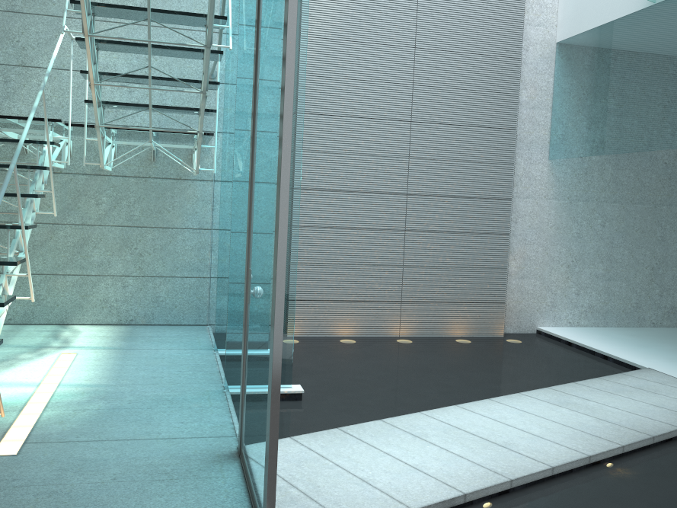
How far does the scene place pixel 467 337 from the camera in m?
6.07

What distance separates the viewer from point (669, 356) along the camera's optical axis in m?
5.37

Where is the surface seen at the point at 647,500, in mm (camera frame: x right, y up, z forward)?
(1259, -1004, 2794)

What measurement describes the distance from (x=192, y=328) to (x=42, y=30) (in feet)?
8.57

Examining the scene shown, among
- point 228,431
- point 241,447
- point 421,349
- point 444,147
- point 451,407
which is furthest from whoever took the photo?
point 444,147

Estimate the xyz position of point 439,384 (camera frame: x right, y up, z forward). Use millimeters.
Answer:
(653, -846, 4420)

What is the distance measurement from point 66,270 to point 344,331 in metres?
2.32

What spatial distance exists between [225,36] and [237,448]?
118 inches

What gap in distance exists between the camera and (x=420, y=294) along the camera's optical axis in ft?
19.4

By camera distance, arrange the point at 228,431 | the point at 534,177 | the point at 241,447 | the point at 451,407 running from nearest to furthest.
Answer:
the point at 241,447 → the point at 228,431 → the point at 451,407 → the point at 534,177

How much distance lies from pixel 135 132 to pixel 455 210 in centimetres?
278

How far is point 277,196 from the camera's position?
6.73 ft

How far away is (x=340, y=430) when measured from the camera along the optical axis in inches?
128

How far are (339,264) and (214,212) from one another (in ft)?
3.79

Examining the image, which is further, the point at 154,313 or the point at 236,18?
the point at 154,313

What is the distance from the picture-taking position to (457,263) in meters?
5.97

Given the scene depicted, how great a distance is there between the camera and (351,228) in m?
5.71

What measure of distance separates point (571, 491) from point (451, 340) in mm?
3059

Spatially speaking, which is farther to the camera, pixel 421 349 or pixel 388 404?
pixel 421 349

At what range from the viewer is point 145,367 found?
423 centimetres

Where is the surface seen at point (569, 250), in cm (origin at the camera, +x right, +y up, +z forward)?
(219, 4, 644)

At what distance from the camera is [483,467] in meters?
2.89

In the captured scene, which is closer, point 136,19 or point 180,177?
point 136,19
